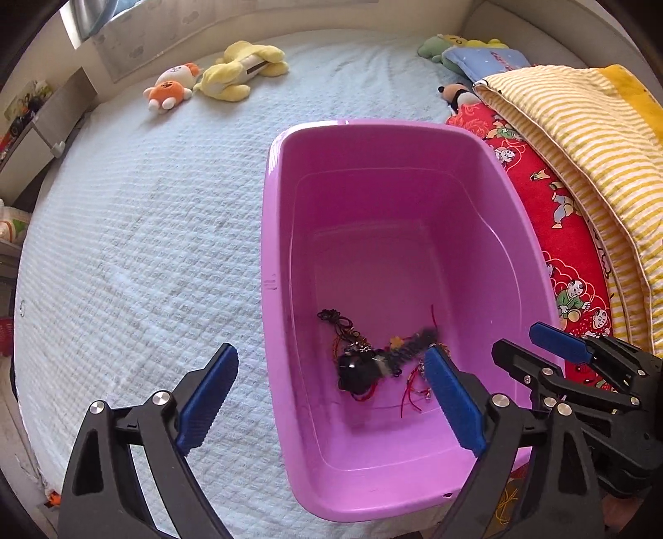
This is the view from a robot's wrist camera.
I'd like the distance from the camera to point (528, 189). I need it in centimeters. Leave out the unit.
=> 23.5
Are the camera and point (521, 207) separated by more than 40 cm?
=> No.
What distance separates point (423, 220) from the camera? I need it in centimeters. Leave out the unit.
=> 40.0
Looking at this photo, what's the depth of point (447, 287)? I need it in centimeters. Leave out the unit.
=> 36.8
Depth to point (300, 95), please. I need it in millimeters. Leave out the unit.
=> 513
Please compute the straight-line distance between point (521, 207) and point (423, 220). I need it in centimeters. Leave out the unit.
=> 19.7
